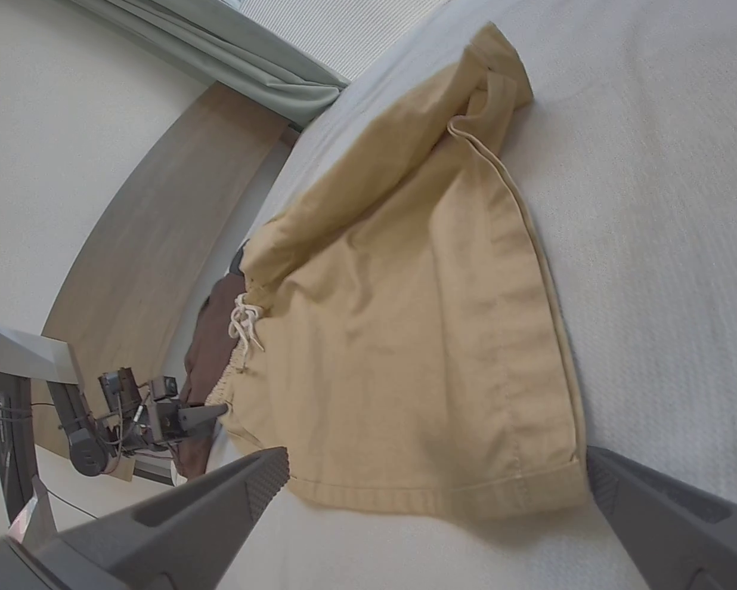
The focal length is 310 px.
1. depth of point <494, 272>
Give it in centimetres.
It's about 12.9 centimetres away.
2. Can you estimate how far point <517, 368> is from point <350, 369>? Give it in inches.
About 4.9 inches.
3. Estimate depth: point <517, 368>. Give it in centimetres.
Roughly 10.5 centimetres from the viewpoint.
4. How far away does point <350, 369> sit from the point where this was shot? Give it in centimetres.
It's roughly 20.8 centimetres from the lens.
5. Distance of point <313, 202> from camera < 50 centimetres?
yes
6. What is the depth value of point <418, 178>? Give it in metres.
Close to 0.208 metres.
